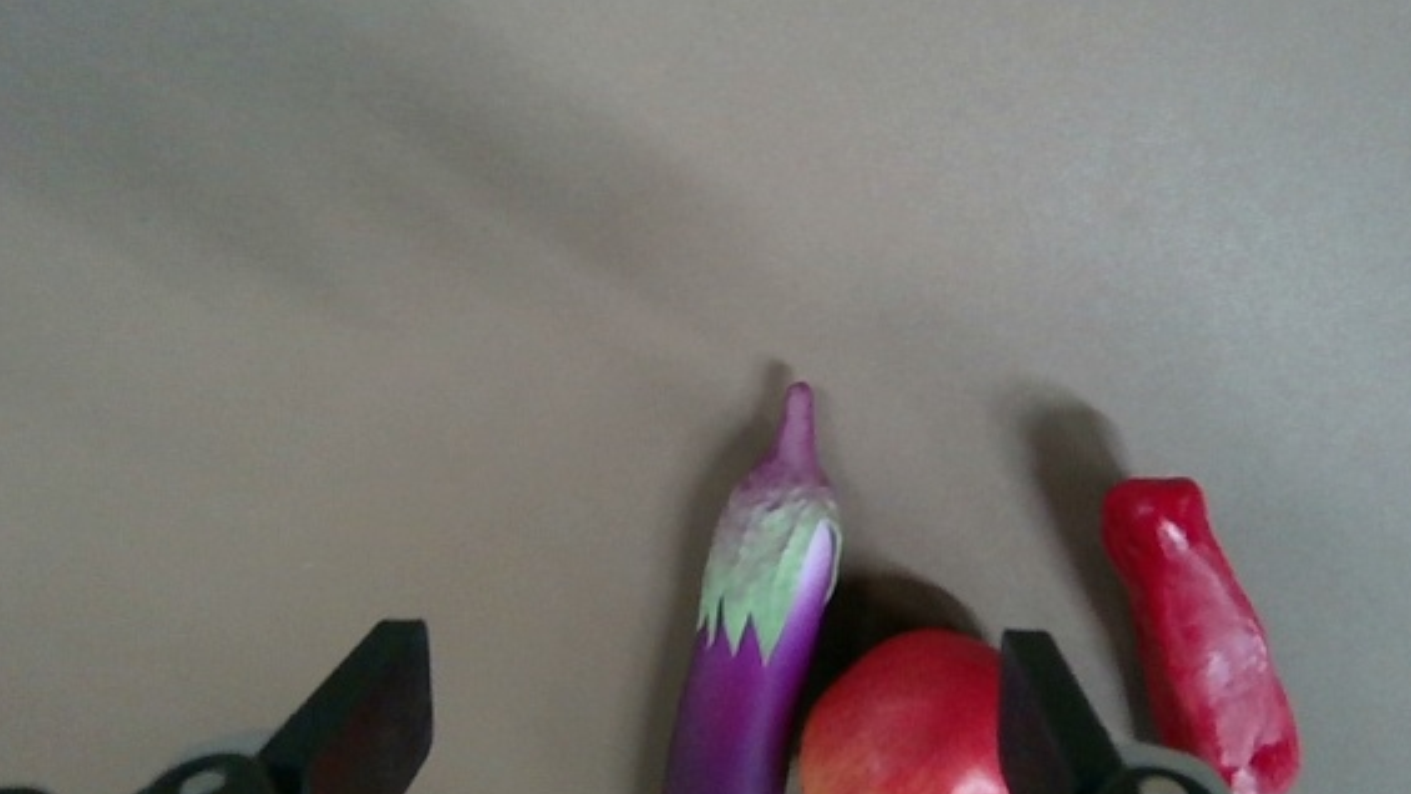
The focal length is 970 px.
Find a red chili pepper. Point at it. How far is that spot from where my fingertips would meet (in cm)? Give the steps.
Where the fingertips would meet: pixel (716, 683), depth ≈ 16.4 cm
Red chili pepper: pixel (1222, 707), depth ≈ 27.5 cm
Ahead = object depth − fingertip depth = 27.5 − 16.4 = 11.1 cm
Right of the fingertips ≈ 13.8 cm
Down from the fingertips ≈ 4.9 cm
Distance = √(ahead² + right² + down²) = √(11.1² + 13.8² + 4.9²) = 18.4 cm
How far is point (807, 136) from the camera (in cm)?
26.8
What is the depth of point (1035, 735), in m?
0.129
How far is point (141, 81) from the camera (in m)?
0.262
